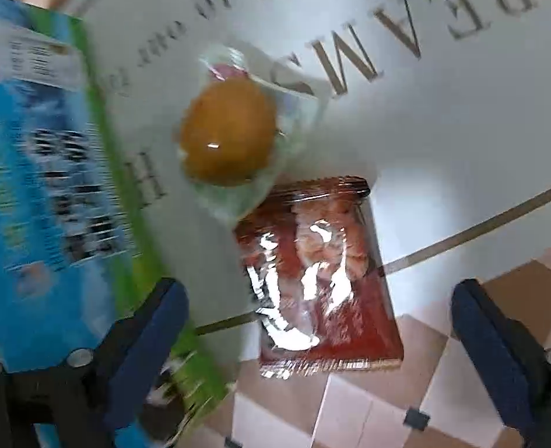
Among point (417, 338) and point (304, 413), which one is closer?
point (417, 338)

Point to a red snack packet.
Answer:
(326, 278)

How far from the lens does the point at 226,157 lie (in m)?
0.132

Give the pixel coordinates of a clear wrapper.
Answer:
(233, 132)

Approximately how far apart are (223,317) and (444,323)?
0.340ft

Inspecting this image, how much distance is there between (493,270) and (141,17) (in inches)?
8.32

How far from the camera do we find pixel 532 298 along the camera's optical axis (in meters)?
0.118

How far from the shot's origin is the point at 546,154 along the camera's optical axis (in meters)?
0.106

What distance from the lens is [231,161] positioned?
5.21 inches

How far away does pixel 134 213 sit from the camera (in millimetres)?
175

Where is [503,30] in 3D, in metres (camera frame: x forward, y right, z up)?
(0.102, 0.086, 0.072)

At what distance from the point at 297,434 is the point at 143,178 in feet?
0.530

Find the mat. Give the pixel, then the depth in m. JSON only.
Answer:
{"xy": [495, 91], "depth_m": 0.110}

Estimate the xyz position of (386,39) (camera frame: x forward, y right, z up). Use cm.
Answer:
(12.1, 4.2, 7.1)

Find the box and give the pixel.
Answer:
(46,185)

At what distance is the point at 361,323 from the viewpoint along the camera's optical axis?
139mm

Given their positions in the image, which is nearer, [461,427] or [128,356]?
[128,356]

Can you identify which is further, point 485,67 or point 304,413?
point 304,413

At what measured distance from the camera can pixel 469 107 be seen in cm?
11.5

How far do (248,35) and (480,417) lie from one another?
0.210 m

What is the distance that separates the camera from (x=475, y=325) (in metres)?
0.085
